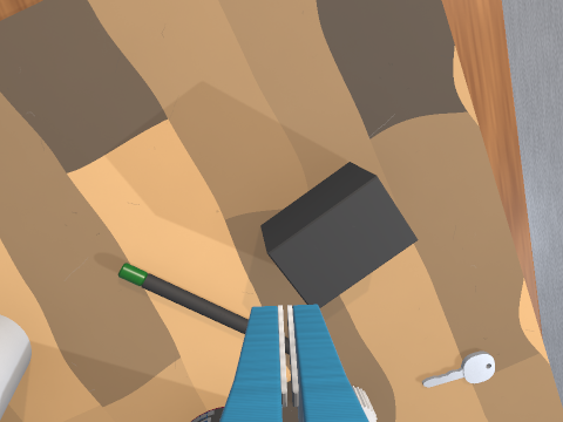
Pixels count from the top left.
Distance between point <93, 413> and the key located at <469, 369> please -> about 247 mm
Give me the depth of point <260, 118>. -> about 226 mm
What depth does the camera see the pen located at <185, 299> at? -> about 238 mm
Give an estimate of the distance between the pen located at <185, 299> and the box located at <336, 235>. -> about 99 mm
